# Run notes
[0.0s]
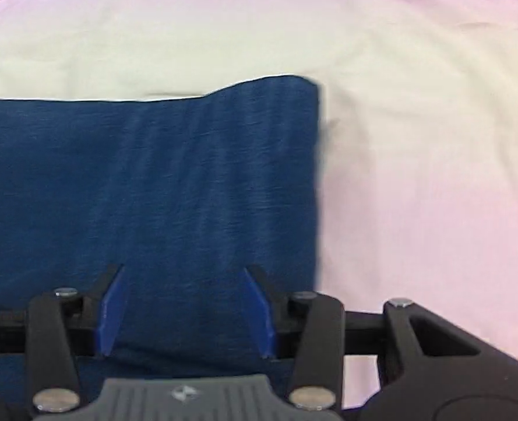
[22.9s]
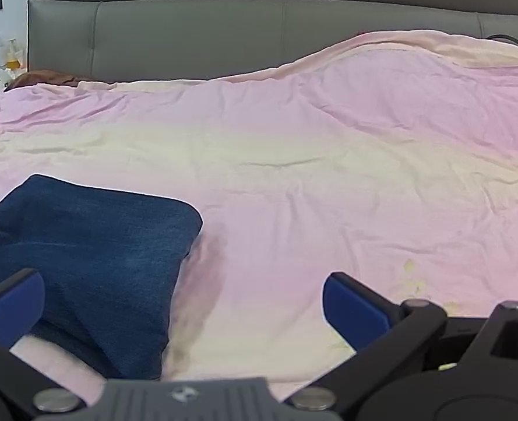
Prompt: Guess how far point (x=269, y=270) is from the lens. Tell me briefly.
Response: Approximately 52.6 centimeters.

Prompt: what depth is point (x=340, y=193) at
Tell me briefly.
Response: Point (x=340, y=193) sits about 67.9 centimeters away.

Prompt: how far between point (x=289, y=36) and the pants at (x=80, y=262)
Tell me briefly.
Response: Best guess: 101.3 centimeters.

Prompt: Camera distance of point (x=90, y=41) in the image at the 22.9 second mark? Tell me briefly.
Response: About 132.2 centimeters.

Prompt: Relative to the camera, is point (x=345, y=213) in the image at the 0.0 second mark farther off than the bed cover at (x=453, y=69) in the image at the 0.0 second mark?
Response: no

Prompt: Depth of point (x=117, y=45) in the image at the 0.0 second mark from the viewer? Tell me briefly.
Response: 41.7 centimeters from the camera.

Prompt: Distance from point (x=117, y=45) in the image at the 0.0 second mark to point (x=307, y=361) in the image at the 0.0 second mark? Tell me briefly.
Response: It's about 42.5 centimeters.

